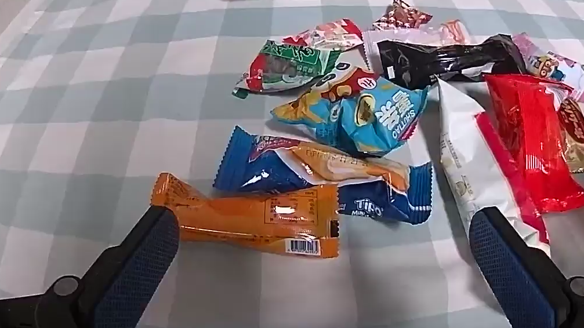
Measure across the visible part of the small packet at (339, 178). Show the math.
Physical span ≈ 12.8 cm
Edge pixels: (223, 157), (431, 196)
Span in pixels = √((431 - 223)² + (196 - 157)²) = 212 px
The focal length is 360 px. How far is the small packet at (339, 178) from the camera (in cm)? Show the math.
Distance from the camera = focal length × physical span / span in pixels = 360 × 12.8 / 212 = 21.7 cm
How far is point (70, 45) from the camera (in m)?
0.34
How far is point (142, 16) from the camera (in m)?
0.37
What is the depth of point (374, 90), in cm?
22.6
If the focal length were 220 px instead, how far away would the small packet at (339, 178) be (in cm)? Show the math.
Distance from the camera = focal length × physical span / span in pixels = 220 × 12.8 / 212 = 13.3 cm
